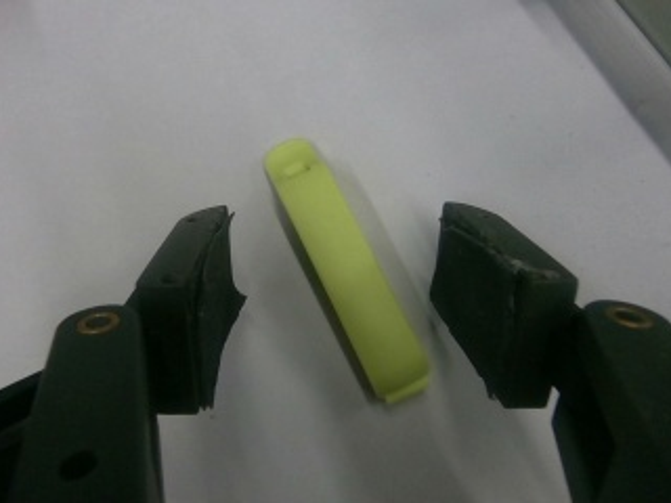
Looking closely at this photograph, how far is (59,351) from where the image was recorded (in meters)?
0.060

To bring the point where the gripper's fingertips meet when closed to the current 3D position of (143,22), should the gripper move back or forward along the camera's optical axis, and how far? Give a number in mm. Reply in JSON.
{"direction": "forward", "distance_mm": 19}

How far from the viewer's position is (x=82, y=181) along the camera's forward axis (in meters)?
0.121

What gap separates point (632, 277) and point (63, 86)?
0.159 m

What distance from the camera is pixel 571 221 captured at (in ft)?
0.366

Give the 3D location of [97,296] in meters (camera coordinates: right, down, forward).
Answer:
(-0.062, 0.012, 0.114)

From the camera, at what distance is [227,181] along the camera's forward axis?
0.118 metres

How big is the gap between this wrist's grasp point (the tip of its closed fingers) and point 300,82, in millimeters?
54

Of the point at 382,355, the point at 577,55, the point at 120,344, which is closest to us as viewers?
the point at 120,344

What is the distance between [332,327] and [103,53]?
4.14 inches

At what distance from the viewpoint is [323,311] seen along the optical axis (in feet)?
0.360

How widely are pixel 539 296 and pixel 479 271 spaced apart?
0.46 inches

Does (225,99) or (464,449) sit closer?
(464,449)

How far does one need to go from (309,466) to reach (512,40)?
11.8cm

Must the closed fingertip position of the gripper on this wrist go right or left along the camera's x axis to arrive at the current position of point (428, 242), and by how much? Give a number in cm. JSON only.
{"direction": "right", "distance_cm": 2.2}

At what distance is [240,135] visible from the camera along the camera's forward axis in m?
0.121

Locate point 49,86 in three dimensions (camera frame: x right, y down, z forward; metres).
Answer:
(-0.085, -0.049, 0.129)

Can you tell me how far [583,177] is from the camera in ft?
0.373

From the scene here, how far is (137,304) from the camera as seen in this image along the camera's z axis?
0.068 m

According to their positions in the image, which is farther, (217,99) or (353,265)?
(217,99)

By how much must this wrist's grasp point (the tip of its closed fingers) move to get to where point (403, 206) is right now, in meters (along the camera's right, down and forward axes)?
(0.016, -0.018, 0.001)

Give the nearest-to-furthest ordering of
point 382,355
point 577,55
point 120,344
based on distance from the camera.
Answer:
point 120,344 → point 382,355 → point 577,55

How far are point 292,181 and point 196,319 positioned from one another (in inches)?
1.88

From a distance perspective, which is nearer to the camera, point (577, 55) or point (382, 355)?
point (382, 355)

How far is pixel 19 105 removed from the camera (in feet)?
0.420

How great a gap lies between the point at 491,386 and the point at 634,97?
3.37 inches

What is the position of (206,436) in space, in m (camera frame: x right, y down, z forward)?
(-0.030, 0.044, 0.105)
